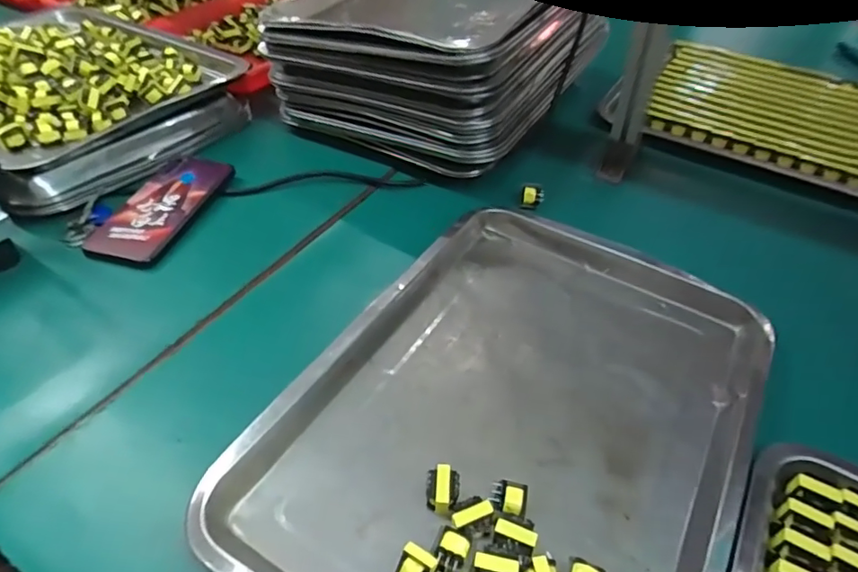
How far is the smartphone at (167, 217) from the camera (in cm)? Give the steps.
Edges: (110, 258), (216, 161)
Real size parallel to the image plane ≈ 14.2 cm
Size in the image = √((216 - 110)² + (258 - 161)²) = 144 px
Focal length ≈ 540 px
Depth = focal length × real size / size in the image = 540 × 14.2 / 144 = 53.2 cm
